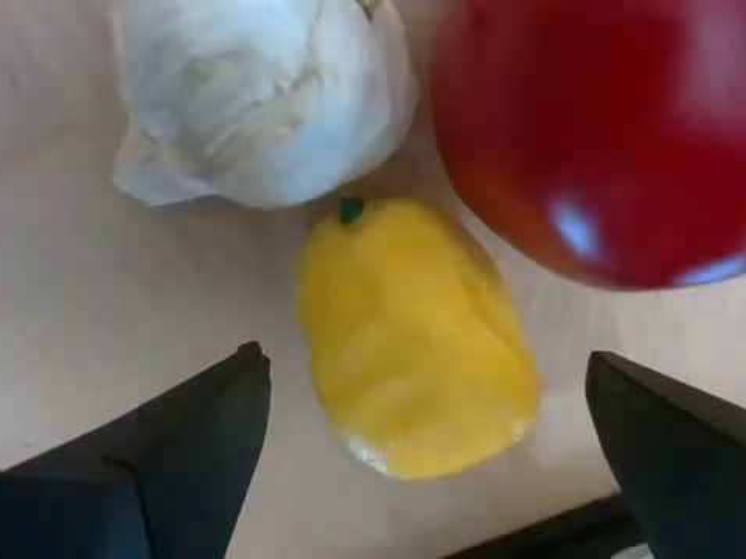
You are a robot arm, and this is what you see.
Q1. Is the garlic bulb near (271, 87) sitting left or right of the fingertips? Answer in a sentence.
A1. In this image, the garlic bulb near (271, 87) sits on the gripper's left.

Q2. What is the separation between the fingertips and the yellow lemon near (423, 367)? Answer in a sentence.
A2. From the fingertips, the distance to the yellow lemon near (423, 367) comes to 0.018 m.

